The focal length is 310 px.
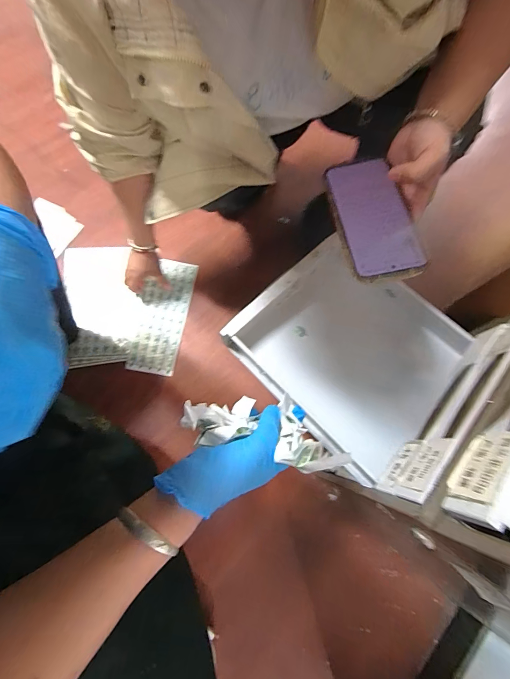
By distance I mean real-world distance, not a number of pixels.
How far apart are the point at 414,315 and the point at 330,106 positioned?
1.044 feet

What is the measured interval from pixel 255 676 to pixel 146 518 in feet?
1.598

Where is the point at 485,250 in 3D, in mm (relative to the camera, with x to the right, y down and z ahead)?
(612, -237, 835)

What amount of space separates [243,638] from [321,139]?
1098 millimetres

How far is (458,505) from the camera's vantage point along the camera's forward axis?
23.7cm

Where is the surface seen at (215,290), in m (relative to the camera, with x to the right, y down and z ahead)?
(-0.098, -0.121, 0.774)

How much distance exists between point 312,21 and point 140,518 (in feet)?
1.541

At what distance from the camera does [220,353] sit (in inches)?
28.55

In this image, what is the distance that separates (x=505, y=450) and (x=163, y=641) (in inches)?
13.54

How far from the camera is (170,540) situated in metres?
0.268

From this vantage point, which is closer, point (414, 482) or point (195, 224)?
point (414, 482)

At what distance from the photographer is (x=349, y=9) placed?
0.275m

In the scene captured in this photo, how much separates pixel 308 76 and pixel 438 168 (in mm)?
168

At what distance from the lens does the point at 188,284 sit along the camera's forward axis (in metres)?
0.772

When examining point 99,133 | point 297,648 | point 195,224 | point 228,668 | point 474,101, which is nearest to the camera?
point 474,101

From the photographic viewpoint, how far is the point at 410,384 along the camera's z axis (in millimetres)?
486

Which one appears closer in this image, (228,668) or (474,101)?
(474,101)

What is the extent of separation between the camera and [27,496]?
40.6cm

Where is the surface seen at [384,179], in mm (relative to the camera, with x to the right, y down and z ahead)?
(148, -183, 360)

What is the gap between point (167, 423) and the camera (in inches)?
25.81

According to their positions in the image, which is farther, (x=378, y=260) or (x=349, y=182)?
(x=349, y=182)

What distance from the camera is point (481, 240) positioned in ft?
2.850

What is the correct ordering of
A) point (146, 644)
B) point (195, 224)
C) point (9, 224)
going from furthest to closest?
1. point (195, 224)
2. point (146, 644)
3. point (9, 224)
